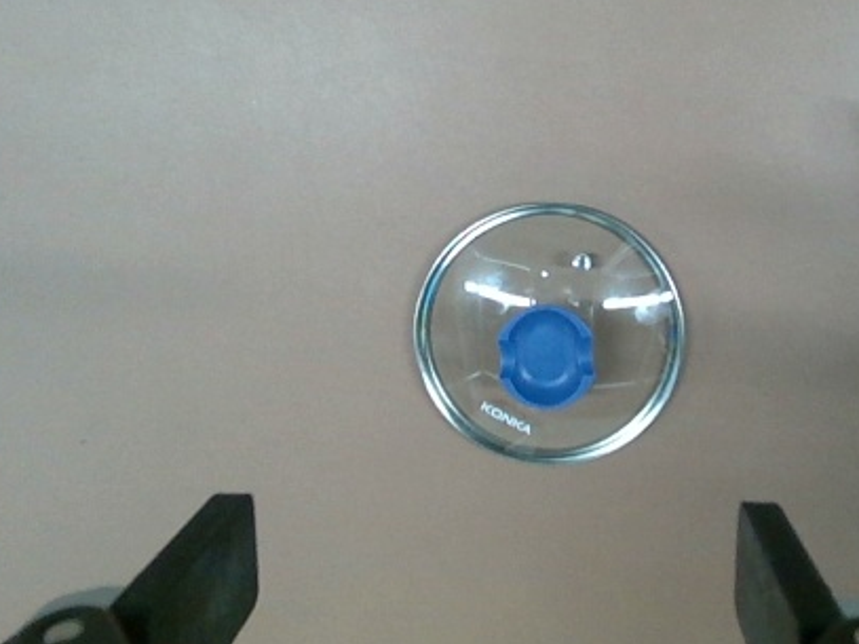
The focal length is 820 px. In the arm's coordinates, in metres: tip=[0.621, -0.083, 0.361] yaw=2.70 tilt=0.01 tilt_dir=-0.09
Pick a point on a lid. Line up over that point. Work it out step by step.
Lid: at (547, 336)
Where the gripper would land: (541, 282)
Error right in the picture: about 0.004 m
Error up in the picture: about -0.023 m
Picture right, in the arm's axes = (cos(yaw), sin(yaw)) = (cos(2.70), sin(2.70)) = (-0.904, 0.427)
Picture up, in the arm's axes = (-sin(yaw), cos(yaw)) = (-0.427, -0.904)
Move = error right * picture right + error up * picture up = 0.004 * (-0.904, 0.427) + (-0.023) * (-0.427, -0.904) = (0.006, 0.023) m
Target = tip + move = (0.621, -0.083) + (0.006, 0.023) = (0.627, -0.060) m
Distance to move = sqrt(0.006^2 + 0.023^2) = 0.024 m
Lined up to begin with (within 0.02 m)? 0.024 >= 0.02, so no
